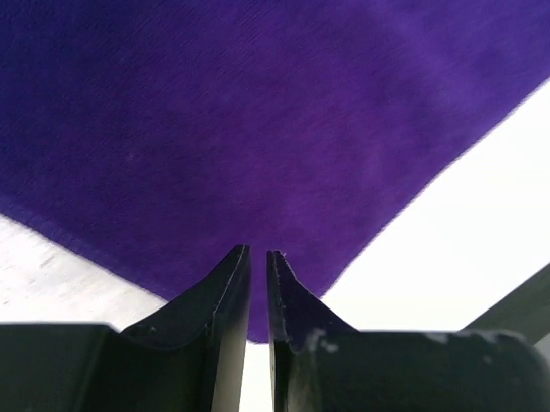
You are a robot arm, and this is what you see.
distance from camera to the surface at (289,42) ... 14.6 centimetres
closer: the surface at (234,321) or the surface at (93,213) ... The surface at (234,321)
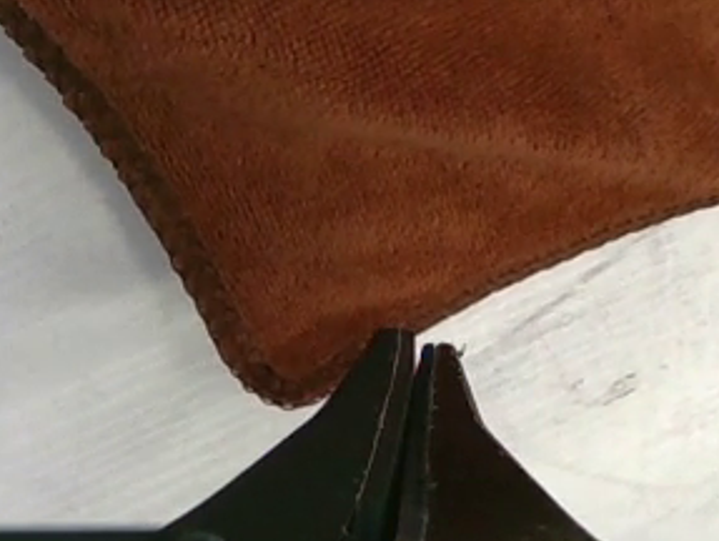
distance from camera to the surface at (58,179) ... 15.2 centimetres
closer: the surface at (484,261) or the surface at (256,517) ... The surface at (256,517)
